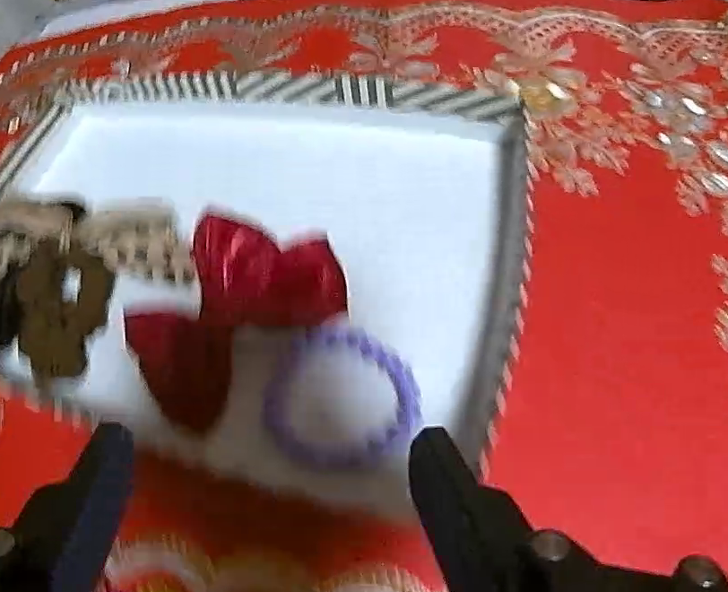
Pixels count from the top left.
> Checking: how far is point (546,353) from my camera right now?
Roughly 0.247 m.
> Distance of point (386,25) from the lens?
Roughly 0.407 m.
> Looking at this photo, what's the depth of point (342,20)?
Roughly 0.419 m.
